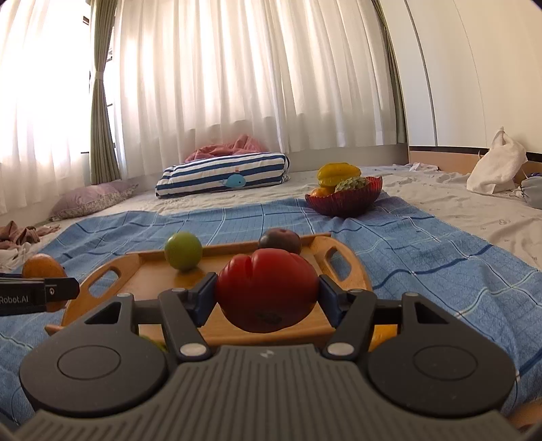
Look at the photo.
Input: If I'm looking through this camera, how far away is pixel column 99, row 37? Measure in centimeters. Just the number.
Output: 131.2
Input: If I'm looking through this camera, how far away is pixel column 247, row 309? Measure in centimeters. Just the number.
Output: 11.3
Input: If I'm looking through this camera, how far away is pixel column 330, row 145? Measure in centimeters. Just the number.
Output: 171.7
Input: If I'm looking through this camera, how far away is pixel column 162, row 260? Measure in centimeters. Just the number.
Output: 41.6
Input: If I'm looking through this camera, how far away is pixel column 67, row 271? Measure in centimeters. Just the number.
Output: 38.8
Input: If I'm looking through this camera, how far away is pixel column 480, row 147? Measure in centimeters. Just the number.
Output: 82.2
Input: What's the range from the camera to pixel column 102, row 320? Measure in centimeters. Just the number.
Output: 6.9
